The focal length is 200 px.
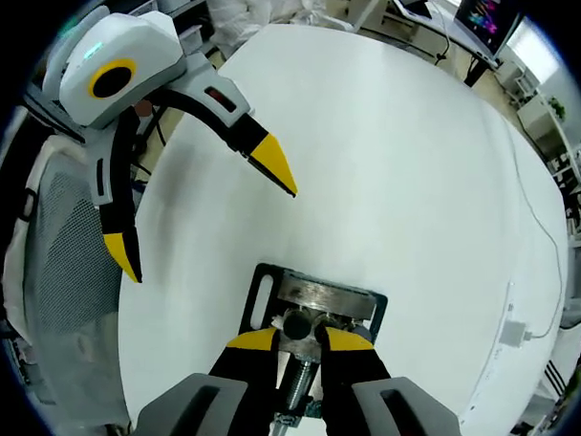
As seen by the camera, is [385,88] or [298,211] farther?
[385,88]

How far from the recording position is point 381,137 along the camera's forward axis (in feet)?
0.736

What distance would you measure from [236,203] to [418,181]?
0.701 ft

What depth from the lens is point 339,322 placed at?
5.30 inches

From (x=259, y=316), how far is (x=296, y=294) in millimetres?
62

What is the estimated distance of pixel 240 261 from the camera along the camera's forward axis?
19.5cm

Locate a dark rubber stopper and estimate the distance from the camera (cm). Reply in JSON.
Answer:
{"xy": [293, 325], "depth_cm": 11.7}

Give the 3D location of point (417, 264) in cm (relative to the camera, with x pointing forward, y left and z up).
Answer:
(18.8, -13.9, -4.9)

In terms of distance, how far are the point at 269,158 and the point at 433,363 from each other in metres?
0.293

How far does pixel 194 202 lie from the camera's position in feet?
0.693

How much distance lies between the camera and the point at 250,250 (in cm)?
19.7

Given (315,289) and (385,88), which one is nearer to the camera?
(315,289)

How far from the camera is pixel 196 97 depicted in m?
0.101

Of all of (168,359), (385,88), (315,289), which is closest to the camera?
(315,289)

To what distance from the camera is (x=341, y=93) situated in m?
0.243

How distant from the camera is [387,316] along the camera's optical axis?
6.94 inches

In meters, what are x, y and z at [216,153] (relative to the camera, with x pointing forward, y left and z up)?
(0.225, 0.089, 0.079)

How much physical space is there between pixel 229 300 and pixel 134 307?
14.4cm
